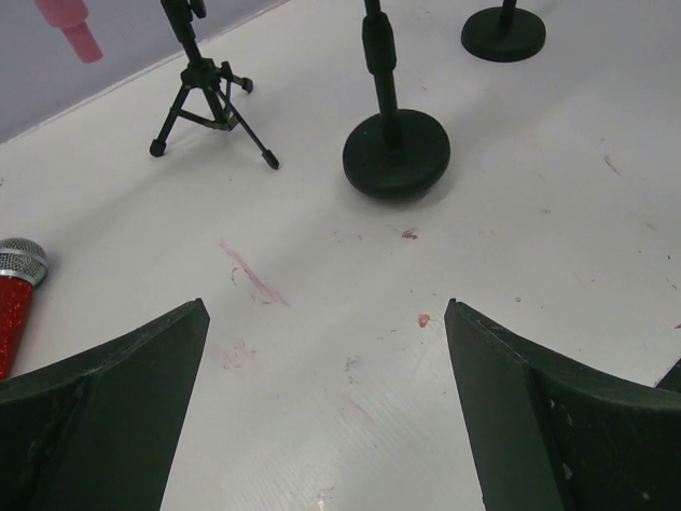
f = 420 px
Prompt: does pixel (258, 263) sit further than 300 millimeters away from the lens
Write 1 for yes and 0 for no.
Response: 1

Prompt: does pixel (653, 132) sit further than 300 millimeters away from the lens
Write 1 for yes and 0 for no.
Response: 1

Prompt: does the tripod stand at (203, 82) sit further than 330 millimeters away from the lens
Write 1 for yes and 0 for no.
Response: 1

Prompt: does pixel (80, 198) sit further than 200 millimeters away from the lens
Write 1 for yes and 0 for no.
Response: 1

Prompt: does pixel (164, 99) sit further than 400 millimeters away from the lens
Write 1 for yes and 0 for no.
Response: 1

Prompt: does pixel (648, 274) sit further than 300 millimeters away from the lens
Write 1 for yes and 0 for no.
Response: 1

